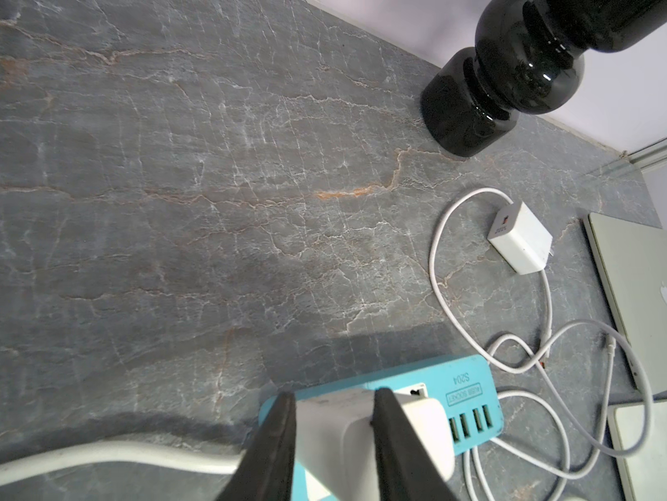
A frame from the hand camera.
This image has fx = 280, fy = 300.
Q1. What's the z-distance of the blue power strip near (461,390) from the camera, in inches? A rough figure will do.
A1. Approximately 8 in.

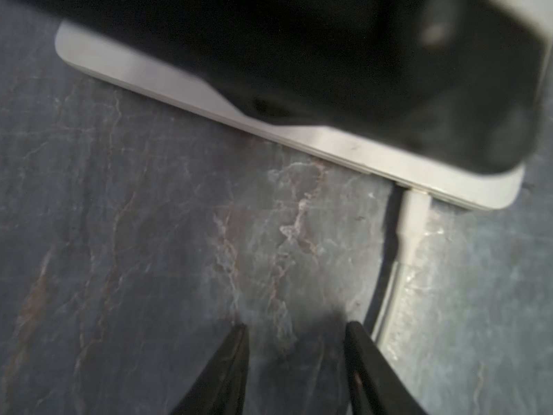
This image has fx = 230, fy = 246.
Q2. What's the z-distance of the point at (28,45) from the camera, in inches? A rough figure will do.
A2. Approximately 5 in.

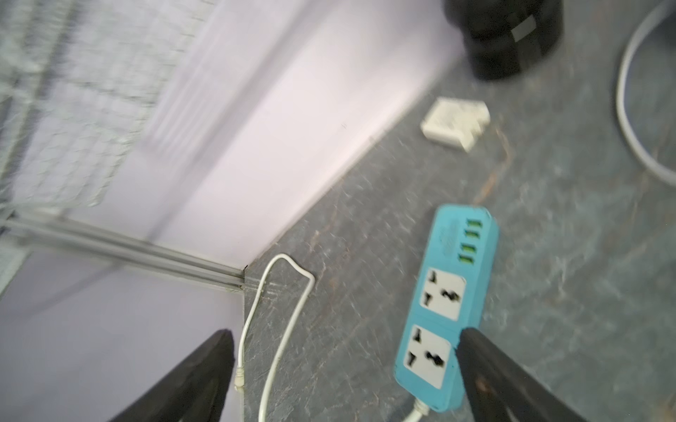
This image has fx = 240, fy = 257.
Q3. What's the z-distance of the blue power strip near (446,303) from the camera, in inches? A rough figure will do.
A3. Approximately 8 in.

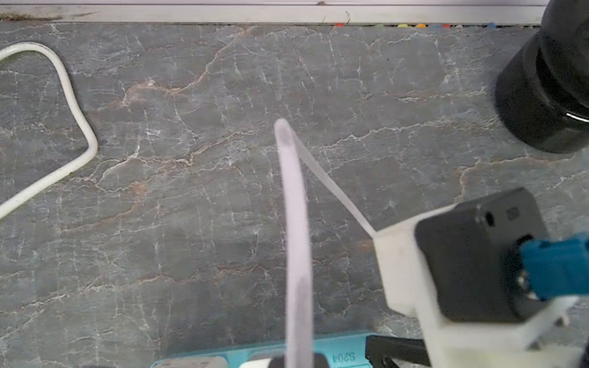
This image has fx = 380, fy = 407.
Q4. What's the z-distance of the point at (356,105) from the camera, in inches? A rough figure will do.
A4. Approximately 13 in.

